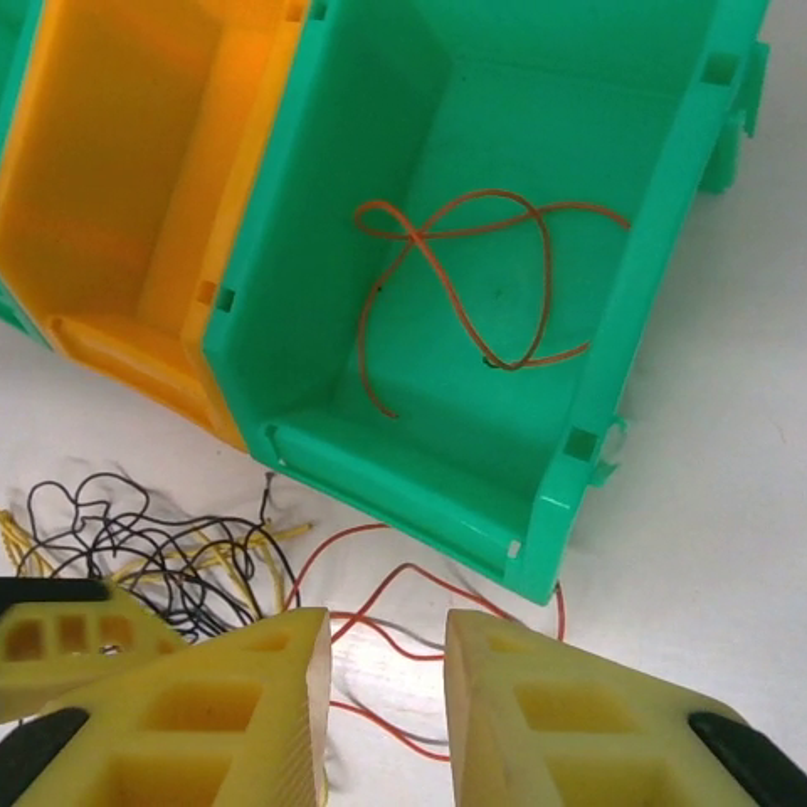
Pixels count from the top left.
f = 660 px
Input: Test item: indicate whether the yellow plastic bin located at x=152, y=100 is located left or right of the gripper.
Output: I'd say left.
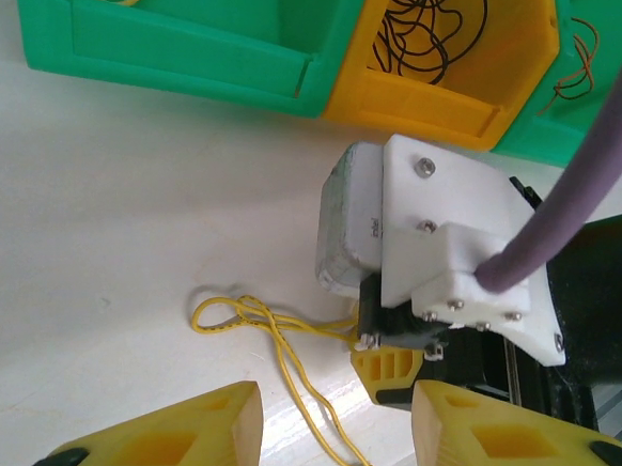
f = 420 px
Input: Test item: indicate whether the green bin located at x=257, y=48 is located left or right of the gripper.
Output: I'd say left.
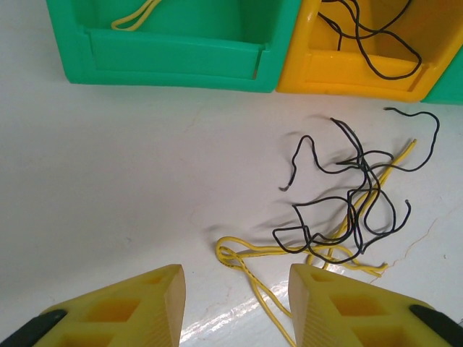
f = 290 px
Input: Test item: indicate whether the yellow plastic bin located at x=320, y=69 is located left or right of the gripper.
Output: I'd say right.
